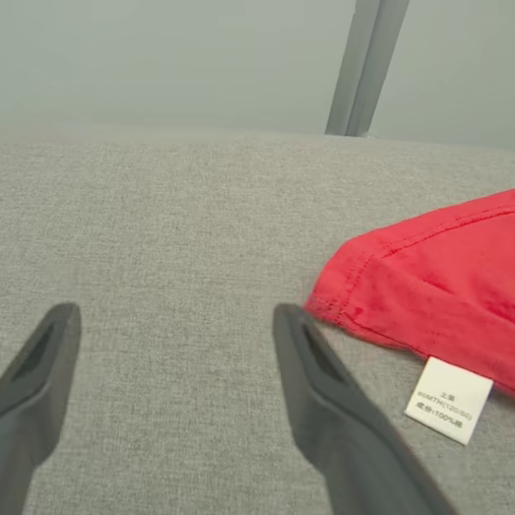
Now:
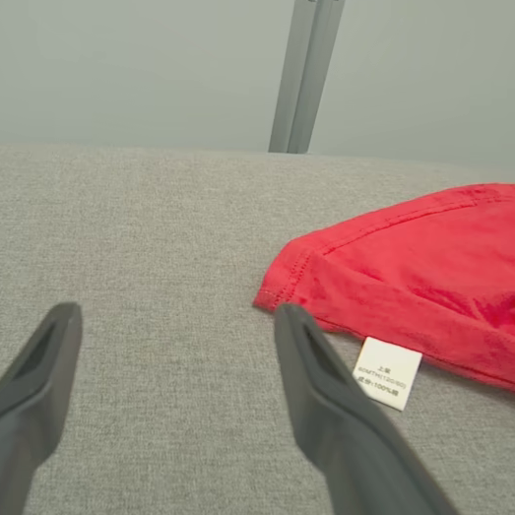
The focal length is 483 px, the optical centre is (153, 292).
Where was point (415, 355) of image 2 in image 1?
[484, 382]
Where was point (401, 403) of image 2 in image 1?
[465, 436]
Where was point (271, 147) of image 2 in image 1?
[328, 128]
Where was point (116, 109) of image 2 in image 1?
[167, 84]
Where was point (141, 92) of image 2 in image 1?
[193, 65]
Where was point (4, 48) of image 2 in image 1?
[54, 19]
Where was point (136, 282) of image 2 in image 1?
[176, 279]
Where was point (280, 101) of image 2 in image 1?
[342, 77]
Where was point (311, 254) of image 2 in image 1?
[370, 257]
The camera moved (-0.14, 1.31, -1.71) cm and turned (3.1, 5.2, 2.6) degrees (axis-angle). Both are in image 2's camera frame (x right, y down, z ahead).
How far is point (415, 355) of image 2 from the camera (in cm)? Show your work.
Same point in image 1: (484, 382)
Lens distortion: small
Without the rotation = (484, 382) rotated by (-3.1, -5.2, -2.6) degrees = (430, 390)
Disparity in y = 390 − 355 = 35 px
Pixels from centre = 390 − 292 = 98 px
Depth = (focal length × move down − pixels from centre × move ahead) / disparity = (483 × 1.31 − 98 × (-1.71)) / 35 = (632.73 − (-167.58)) / 35 = 800.31 / 35 = 22.9 cm
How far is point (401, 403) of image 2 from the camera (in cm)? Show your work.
Same point in image 1: (465, 436)
Lens distortion: small
Without the rotation = (465, 436) rotated by (-3.1, -5.2, -2.6) degrees = (417, 444)
Disparity in y = 444 − 403 = 41 px
Pixels from centre = 444 − 292 = 152 px
Depth = (focal length × move down − pixels from centre × move ahead) / disparity = (483 × 1.31 − 152 × (-1.71)) / 41 = (632.73 − (-259.92)) / 41 = 892.65 / 41 = 21.8 cm
